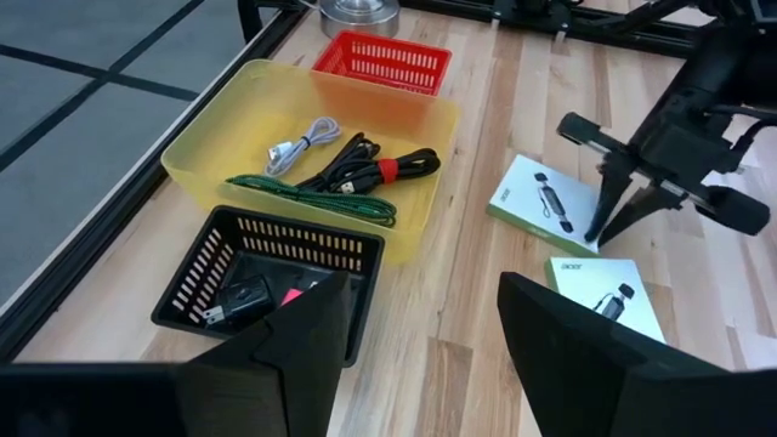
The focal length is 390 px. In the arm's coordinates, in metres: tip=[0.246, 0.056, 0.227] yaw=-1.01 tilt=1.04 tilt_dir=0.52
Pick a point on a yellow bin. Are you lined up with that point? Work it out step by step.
Yellow bin: pixel (260, 114)
Going straight down, the gripper lands: below the picture
Error right in the picture ≈ -0.161 m
Error up in the picture ≈ 0.355 m
Picture right, in the arm's axes = (cos(yaw), sin(yaw)) = (cos(-1.01), sin(-1.01)) = (0.532, -0.847)
Picture up, in the arm's axes = (-sin(yaw), cos(yaw)) = (0.847, 0.532)
Move = error right * picture right + error up * picture up = -0.161 * (0.532, -0.847) + 0.355 * (0.847, 0.532) = (0.215, 0.325) m
Goal = tip + move = (0.246, 0.056) + (0.215, 0.325) = (0.461, 0.381) m
Length of the move = sqrt(0.215^2 + 0.325^2) = 0.390 m
Lined up (within 0.02 m)? 0.390 >= 0.02, so no
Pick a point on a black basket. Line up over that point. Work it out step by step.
Black basket: pixel (247, 238)
Going straight down, the gripper lands: below the picture
Error right in the picture ≈ -0.132 m
Error up in the picture ≈ 0.164 m
Picture right, in the arm's axes = (cos(yaw), sin(yaw)) = (cos(-1.01), sin(-1.01)) = (0.532, -0.847)
Picture up, in the arm's axes = (-sin(yaw), cos(yaw)) = (0.847, 0.532)
Move = error right * picture right + error up * picture up = -0.132 * (0.532, -0.847) + 0.164 * (0.847, 0.532) = (0.069, 0.199) m
Goal = tip + move = (0.246, 0.056) + (0.069, 0.199) = (0.315, 0.255) m
Length of the move = sqrt(0.069^2 + 0.199^2) = 0.211 m
Lined up before moving (within 0.02 m)? 0.211 >= 0.02, so no
